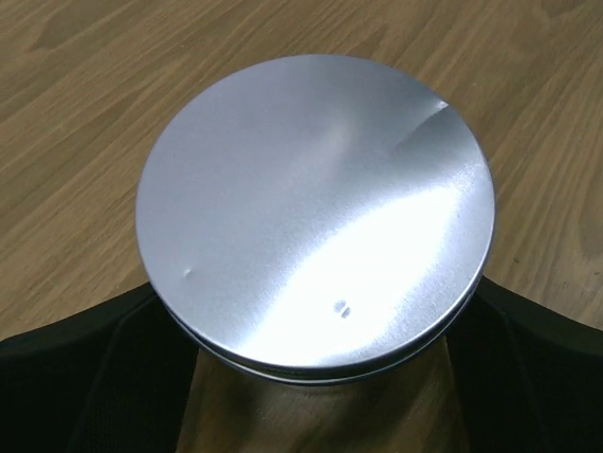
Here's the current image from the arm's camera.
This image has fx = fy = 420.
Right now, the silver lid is 6cm from the gripper tips.
